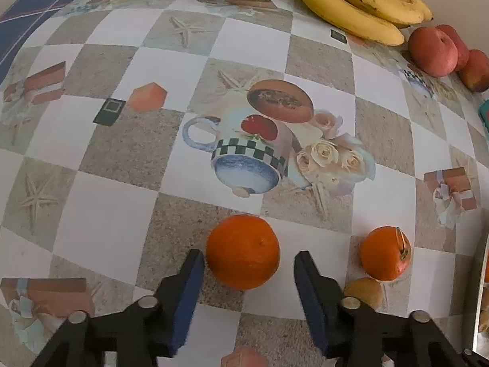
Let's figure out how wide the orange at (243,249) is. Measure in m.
0.037 metres

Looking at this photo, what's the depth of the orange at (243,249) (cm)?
11.4 centimetres

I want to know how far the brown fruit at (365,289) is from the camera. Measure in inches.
5.1 inches

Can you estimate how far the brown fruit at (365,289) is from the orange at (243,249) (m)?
0.082 metres

